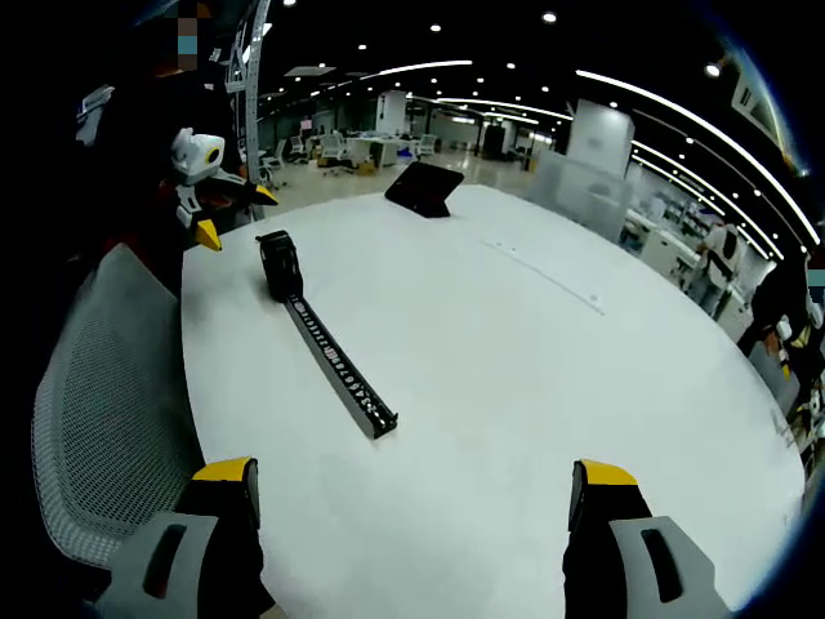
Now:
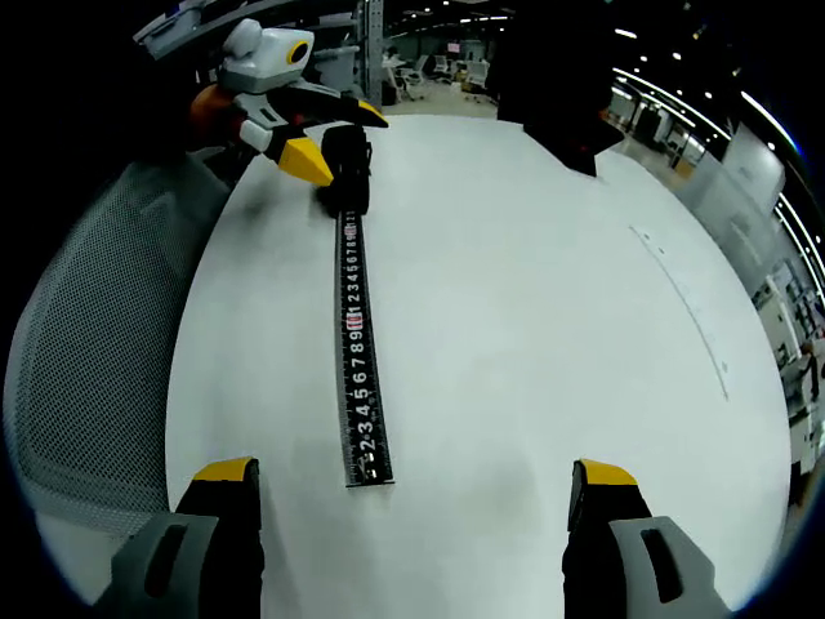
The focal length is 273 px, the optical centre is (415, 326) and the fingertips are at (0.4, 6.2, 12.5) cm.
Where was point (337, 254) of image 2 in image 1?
[297, 323]
